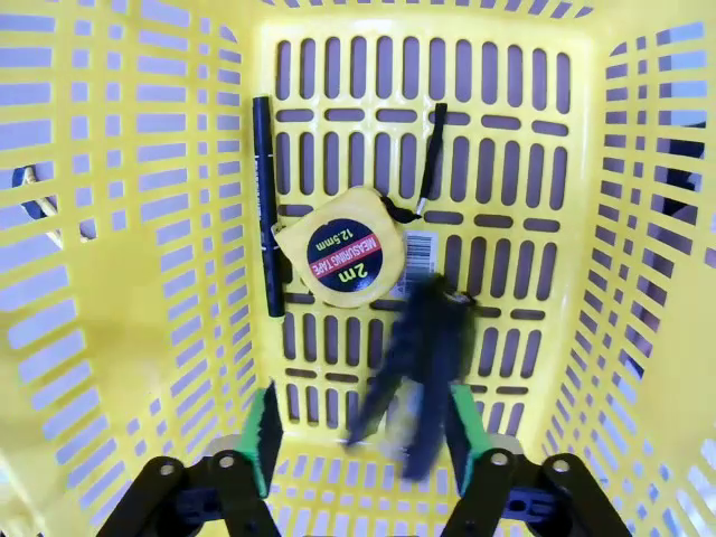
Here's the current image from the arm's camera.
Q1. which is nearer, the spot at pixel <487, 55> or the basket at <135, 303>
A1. the basket at <135, 303>

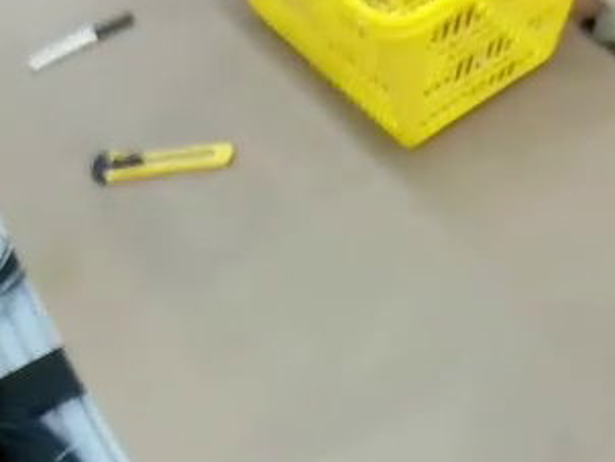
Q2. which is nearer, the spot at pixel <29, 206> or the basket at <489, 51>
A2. the basket at <489, 51>

